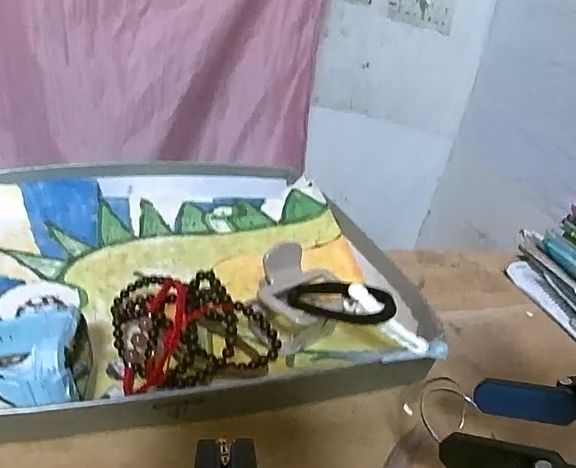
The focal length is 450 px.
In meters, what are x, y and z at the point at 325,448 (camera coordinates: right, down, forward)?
(0.022, 0.106, 0.208)

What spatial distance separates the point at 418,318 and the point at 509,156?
35.20 inches

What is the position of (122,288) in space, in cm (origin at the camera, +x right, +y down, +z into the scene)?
(-9.8, 3.1, 25.6)

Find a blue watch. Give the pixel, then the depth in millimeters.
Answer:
(9, 351), 197 millimeters

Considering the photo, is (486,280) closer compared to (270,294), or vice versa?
(270,294)

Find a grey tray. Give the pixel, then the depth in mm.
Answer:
[97, 424], 173 mm

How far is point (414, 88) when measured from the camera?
1.03 m

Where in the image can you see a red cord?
(179, 318)

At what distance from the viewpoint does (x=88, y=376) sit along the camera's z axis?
0.660 ft

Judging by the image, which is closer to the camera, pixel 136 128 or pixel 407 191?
pixel 136 128

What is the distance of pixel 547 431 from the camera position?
0.26 meters

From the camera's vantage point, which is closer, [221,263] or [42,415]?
[42,415]

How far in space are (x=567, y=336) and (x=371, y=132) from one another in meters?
0.75

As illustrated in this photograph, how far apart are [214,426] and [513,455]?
0.14 m

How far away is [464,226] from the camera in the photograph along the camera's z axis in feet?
3.77

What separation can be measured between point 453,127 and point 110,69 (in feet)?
2.77

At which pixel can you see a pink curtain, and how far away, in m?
[31, 28], 0.609 m

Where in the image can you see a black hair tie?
(340, 303)

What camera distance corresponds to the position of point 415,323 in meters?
0.28

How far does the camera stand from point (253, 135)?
865 mm

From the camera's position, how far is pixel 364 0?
2.864 ft

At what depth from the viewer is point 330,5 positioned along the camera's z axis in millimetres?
856
